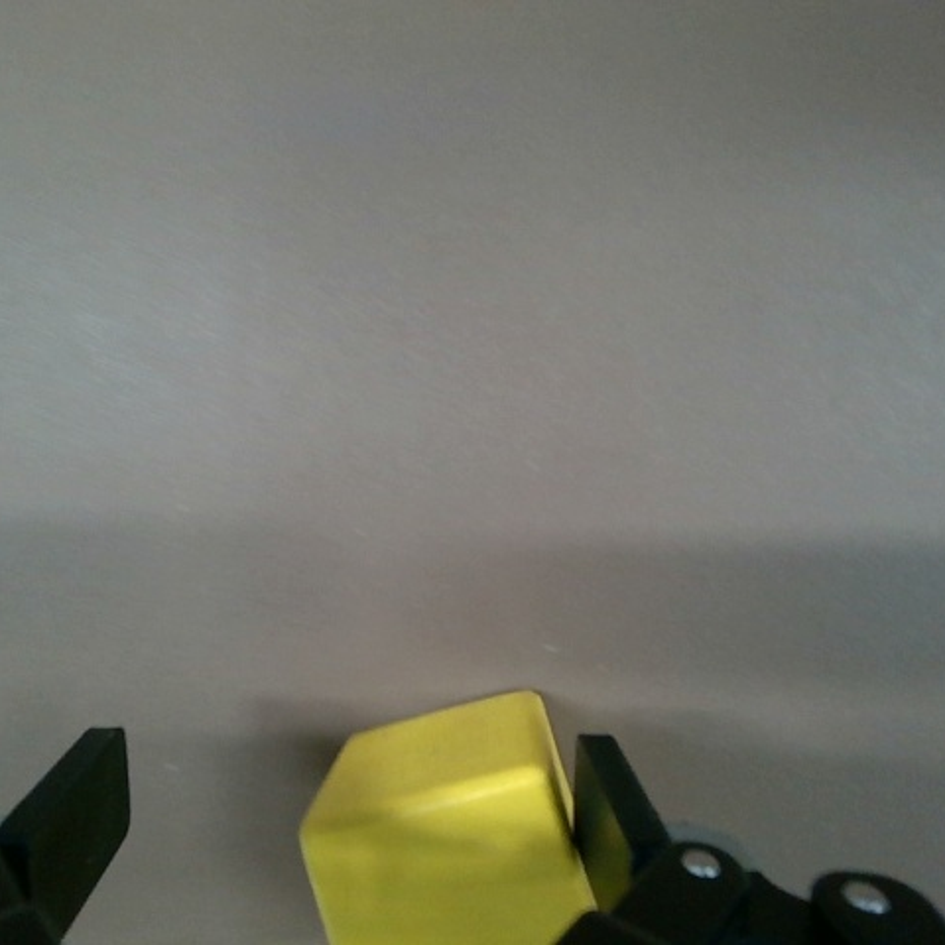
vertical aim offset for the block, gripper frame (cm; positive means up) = -0.3
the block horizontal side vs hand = right
